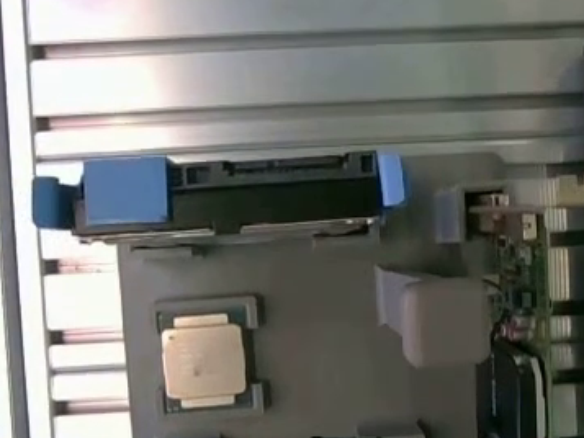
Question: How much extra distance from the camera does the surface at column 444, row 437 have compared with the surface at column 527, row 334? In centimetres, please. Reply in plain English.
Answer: Measured from the camera, the surface at column 444, row 437 sits behind the surface at column 527, row 334 by 6.0 centimetres.

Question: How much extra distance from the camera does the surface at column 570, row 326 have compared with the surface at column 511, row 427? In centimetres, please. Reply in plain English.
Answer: Measured from the camera, the surface at column 570, row 326 sits behind the surface at column 511, row 427 by 7.3 centimetres.

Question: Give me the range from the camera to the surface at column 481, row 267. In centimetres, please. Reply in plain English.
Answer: The distance between the lens and the surface at column 481, row 267 is 35.3 centimetres.

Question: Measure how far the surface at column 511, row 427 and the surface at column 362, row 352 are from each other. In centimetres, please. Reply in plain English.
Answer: Going straight from the surface at column 511, row 427 to the surface at column 362, row 352 covers 9.4 centimetres.

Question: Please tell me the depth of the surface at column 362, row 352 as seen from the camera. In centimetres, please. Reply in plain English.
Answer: The depth of the surface at column 362, row 352 is 35.4 centimetres.

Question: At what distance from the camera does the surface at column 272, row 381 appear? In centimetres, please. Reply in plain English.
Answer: In this image, the depth of the surface at column 272, row 381 is roughly 35.3 centimetres.

